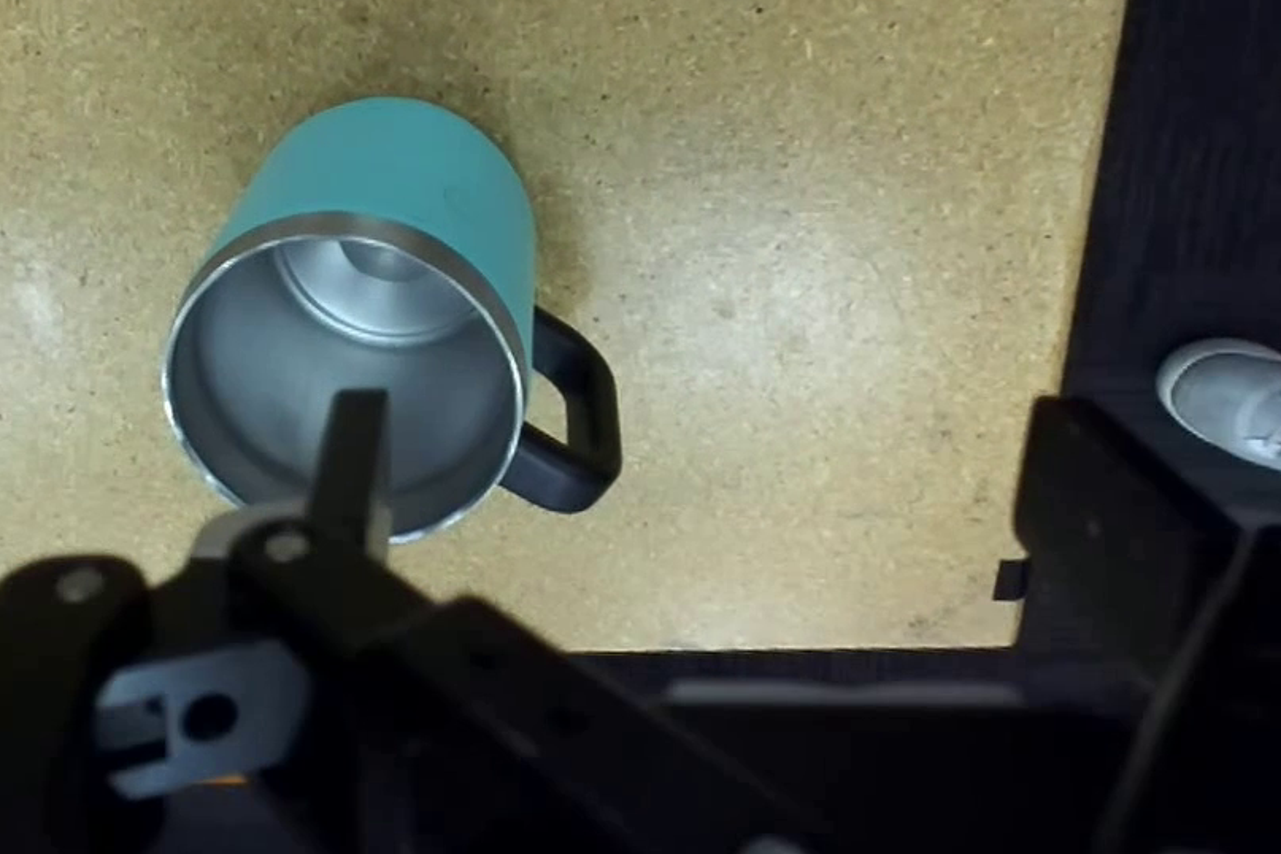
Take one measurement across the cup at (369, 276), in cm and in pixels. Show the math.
Physical span ≈ 12.9 cm
Edge pixels: (341, 107), (413, 538)
Apparent span = √((413 - 341)² + (538 - 107)²) = 437 px
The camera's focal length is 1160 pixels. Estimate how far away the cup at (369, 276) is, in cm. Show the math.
Distance from the camera = focal length × physical span / apparent span = 1160 × 12.9 / 437 = 34.2 cm
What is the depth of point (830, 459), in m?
0.426
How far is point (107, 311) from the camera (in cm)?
42.0
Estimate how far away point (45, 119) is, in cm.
38.9
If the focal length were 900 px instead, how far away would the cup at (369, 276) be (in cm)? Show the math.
Distance from the camera = focal length × physical span / apparent span = 900 × 12.9 / 437 = 26.6 cm
